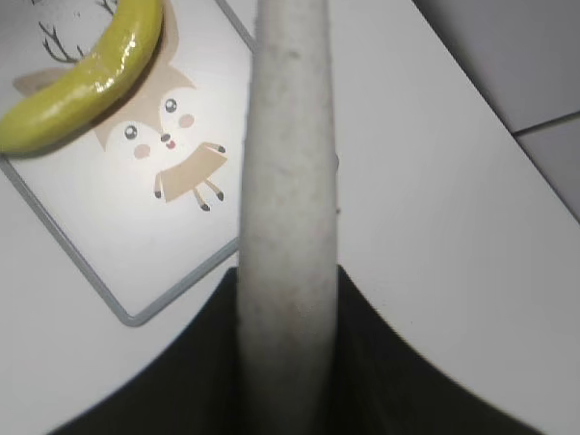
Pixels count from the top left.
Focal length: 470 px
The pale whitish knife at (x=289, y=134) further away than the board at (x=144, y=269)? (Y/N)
N
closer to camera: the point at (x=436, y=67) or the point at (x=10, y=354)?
the point at (x=10, y=354)
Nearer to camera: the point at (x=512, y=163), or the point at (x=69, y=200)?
the point at (x=69, y=200)
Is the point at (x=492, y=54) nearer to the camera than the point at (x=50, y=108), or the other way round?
the point at (x=50, y=108)
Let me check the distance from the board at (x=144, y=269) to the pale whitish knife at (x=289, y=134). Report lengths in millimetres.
325mm
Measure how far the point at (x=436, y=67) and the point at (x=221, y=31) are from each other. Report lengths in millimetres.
197mm
